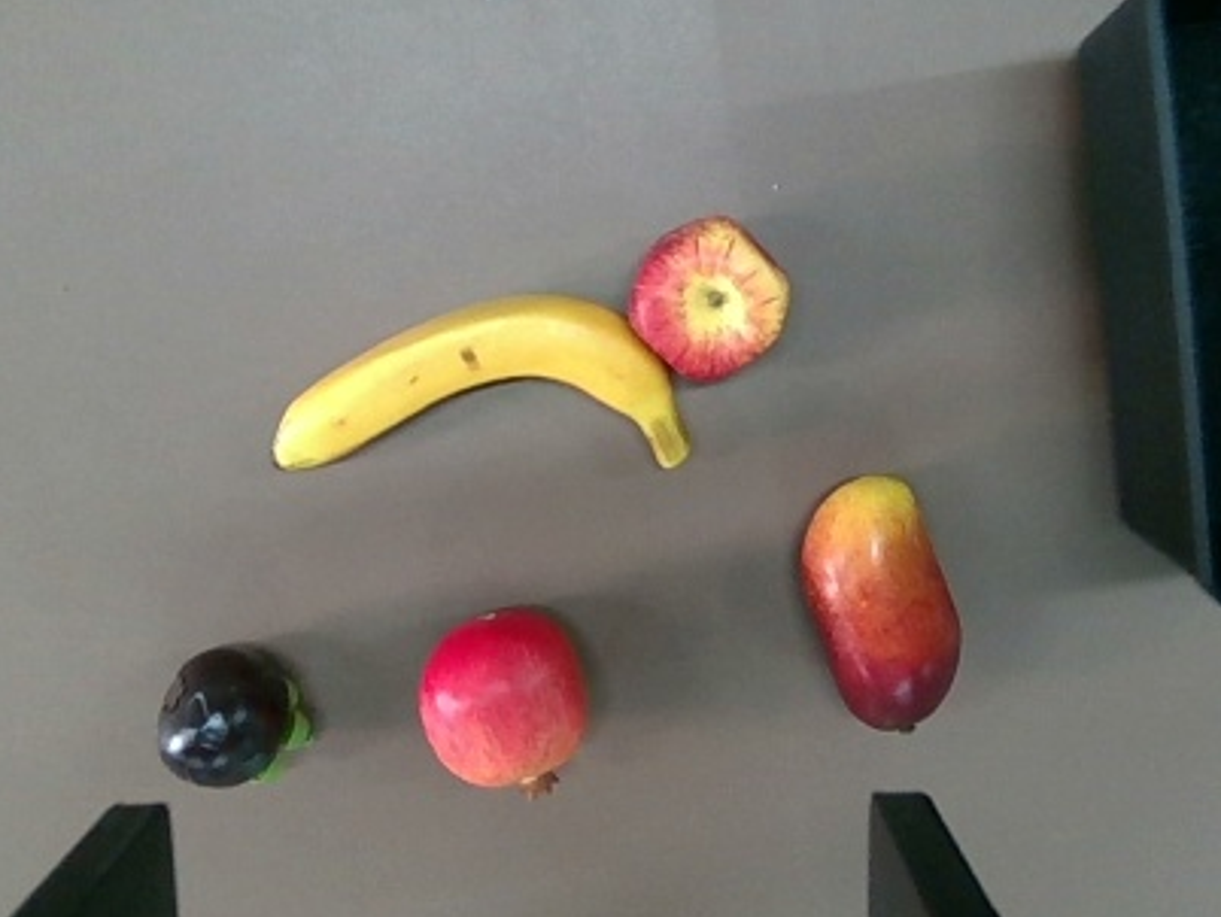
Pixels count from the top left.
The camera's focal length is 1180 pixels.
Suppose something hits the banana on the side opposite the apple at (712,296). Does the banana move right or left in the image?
Right

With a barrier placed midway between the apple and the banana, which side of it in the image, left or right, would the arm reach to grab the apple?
Right

